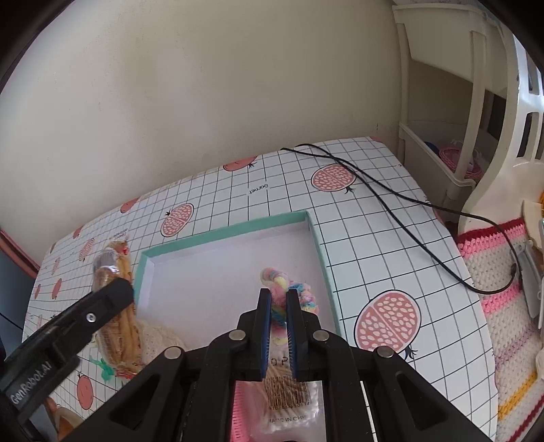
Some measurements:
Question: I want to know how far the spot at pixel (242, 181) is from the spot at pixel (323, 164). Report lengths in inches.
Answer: 5.2

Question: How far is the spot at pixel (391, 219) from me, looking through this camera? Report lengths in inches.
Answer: 8.7

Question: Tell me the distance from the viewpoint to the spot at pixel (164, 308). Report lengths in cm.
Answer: 21.7

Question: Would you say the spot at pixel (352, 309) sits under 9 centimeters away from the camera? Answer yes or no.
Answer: No

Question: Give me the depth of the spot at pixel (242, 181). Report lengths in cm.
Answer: 33.0

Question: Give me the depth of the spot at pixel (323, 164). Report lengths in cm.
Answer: 31.1

